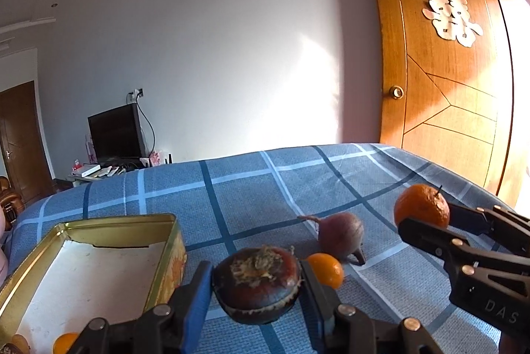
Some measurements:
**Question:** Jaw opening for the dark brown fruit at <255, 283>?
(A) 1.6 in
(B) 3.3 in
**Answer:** A

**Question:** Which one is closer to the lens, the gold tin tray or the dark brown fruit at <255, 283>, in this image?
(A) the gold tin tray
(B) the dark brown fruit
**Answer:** B

